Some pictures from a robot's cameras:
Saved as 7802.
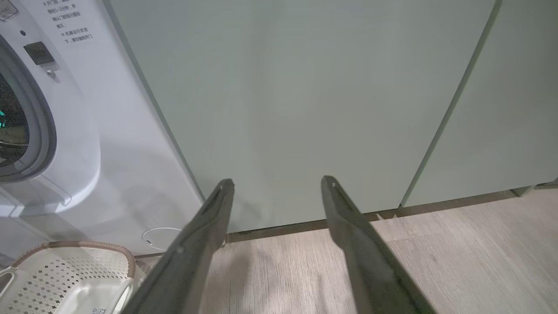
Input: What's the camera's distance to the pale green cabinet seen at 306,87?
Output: 26.6 centimetres
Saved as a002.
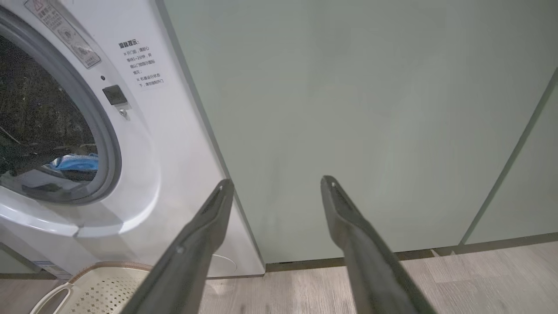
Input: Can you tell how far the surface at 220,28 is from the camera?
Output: 20.1 centimetres
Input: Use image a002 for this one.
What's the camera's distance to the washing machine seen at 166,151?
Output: 28.3 centimetres
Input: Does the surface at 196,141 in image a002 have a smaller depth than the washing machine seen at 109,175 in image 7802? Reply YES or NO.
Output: YES
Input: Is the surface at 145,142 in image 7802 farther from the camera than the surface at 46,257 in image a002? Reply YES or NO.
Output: NO
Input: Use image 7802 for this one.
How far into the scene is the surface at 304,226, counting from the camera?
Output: 56.6 centimetres
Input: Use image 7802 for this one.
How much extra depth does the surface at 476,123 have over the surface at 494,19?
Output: 10.8 centimetres
